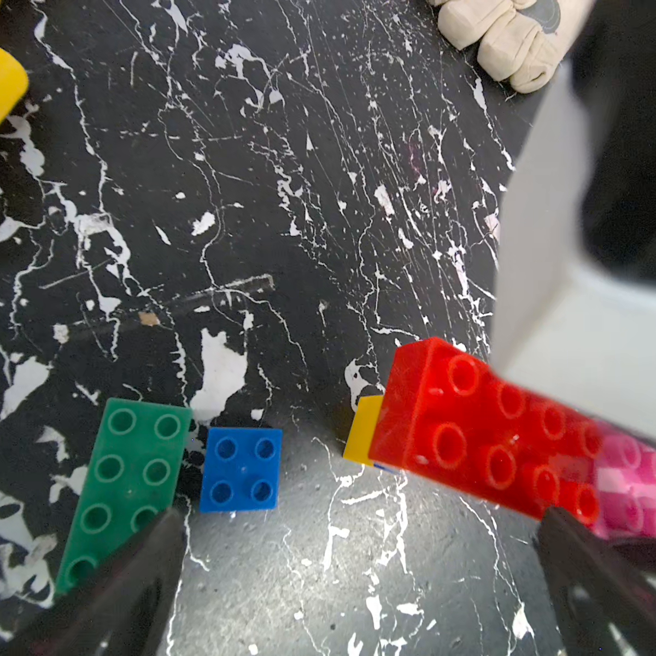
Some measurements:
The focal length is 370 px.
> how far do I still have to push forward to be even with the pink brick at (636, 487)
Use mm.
12 millimetres
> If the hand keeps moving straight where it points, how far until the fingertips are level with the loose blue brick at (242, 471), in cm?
5.0 centimetres
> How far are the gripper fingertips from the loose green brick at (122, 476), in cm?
10.1 centimetres
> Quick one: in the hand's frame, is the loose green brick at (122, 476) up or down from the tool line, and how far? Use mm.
down 24 millimetres
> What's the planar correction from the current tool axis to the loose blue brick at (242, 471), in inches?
left 2.0 inches; down 1.4 inches
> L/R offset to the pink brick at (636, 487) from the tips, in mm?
right 79 millimetres
